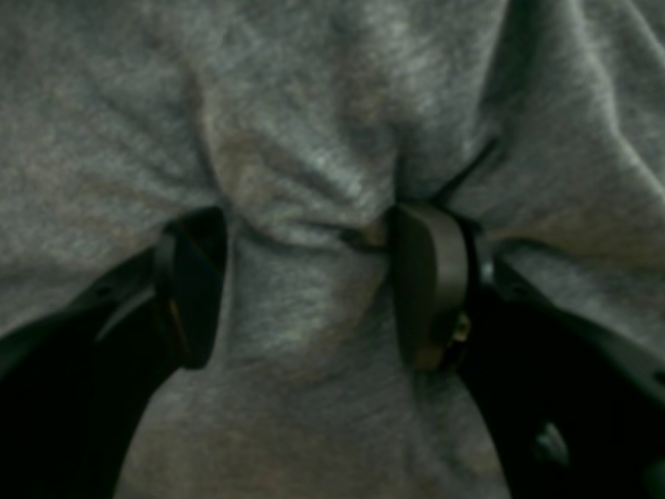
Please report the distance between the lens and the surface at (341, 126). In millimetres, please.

That's 100 millimetres.

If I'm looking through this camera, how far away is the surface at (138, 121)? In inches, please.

Depth: 4.1 inches.

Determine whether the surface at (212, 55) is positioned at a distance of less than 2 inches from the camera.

No

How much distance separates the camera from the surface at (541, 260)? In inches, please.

The depth is 4.2 inches.

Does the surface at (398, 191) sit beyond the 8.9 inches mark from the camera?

No

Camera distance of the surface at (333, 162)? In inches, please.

4.0 inches from the camera.

